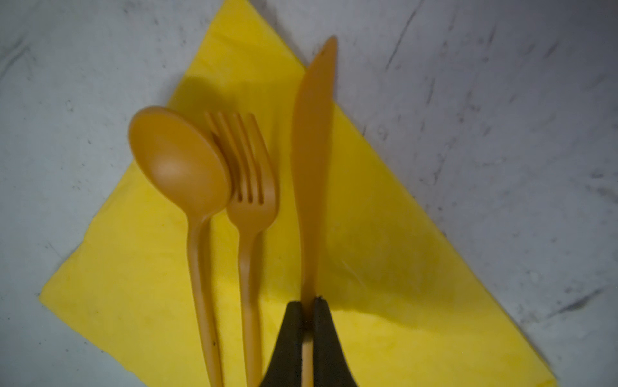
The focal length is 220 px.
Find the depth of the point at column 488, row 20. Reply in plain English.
6.5 cm from the camera.
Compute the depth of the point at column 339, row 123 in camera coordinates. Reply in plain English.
Looks like 7.9 cm.
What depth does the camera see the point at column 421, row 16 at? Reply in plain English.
It's roughly 6.8 cm from the lens.
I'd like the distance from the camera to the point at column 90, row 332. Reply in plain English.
13.8 cm or so.
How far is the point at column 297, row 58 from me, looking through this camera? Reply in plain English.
7.6 cm.
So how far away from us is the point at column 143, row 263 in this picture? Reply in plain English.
The depth is 11.5 cm.
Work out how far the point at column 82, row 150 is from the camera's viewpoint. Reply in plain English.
About 10.5 cm from the camera.
